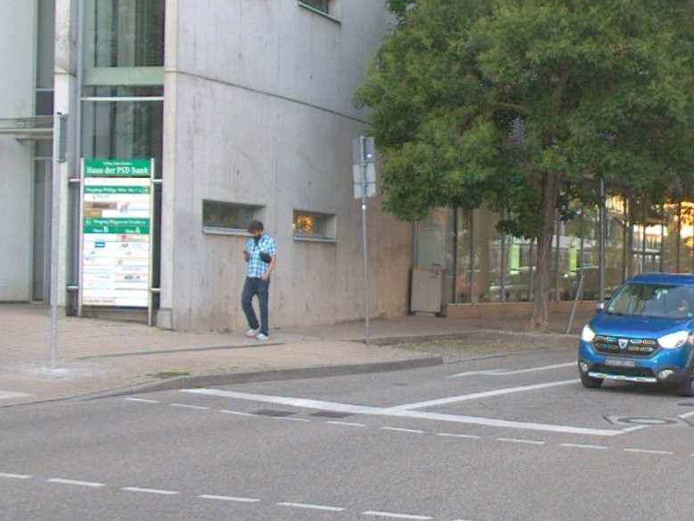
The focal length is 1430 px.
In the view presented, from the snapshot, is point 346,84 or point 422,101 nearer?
point 422,101

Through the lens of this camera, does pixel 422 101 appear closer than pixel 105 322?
No

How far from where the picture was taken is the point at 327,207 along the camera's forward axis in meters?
29.3

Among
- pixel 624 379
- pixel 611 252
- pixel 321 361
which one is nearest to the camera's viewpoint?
pixel 624 379

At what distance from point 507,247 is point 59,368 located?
20732 mm

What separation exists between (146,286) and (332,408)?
8.04m

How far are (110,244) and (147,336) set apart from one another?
2211 millimetres

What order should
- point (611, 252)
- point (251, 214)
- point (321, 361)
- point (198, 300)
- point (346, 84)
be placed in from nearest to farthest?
point (321, 361) < point (198, 300) < point (251, 214) < point (346, 84) < point (611, 252)

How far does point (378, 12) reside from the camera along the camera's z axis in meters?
32.1

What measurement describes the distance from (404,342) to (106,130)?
670cm

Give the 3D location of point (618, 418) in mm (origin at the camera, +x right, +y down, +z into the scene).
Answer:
(3385, 1881, 17640)

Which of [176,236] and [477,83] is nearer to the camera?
[176,236]

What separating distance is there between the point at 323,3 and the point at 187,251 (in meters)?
11.4

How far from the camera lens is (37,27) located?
28978 mm

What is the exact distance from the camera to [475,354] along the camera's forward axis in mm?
27382

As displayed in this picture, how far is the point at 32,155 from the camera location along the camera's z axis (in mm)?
28897

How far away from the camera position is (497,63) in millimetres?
26183

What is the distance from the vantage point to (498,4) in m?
28.0

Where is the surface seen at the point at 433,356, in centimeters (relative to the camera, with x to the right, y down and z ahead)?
(160, 169, 2656)

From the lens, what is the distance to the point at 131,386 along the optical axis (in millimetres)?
18350

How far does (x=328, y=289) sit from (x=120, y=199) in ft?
18.9

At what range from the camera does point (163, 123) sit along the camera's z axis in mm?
29260

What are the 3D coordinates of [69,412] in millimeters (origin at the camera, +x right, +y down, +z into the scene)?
(-3046, 1604, 16353)
